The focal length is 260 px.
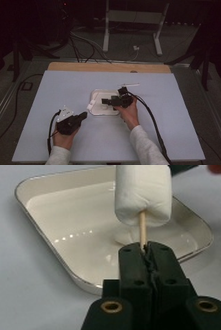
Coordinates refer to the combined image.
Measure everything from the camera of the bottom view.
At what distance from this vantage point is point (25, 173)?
0.985ft

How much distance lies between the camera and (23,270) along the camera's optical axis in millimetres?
202

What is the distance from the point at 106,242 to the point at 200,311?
17.3 centimetres

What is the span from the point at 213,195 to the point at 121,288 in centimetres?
30.6

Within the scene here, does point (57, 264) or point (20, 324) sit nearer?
point (20, 324)

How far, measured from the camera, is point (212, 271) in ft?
0.775

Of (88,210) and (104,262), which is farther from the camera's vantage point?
(88,210)

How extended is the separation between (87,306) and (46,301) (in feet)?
0.095

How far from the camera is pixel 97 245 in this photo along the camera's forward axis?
0.233 m

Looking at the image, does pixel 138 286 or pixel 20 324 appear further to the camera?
pixel 20 324

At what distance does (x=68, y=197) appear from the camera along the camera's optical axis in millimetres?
277

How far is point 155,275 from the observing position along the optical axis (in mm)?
84

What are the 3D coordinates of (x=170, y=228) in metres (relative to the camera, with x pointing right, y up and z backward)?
(0.062, 0.020, -0.270)

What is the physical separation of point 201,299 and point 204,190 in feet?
1.006

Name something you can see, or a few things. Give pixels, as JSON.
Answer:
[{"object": "cream tray", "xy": [44, 225]}, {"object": "thin wooden skewer", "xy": [141, 230]}]

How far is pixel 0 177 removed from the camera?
28.6cm

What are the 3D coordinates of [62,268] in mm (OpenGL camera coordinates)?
(-38, -16, -209)

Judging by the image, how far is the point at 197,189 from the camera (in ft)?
1.137
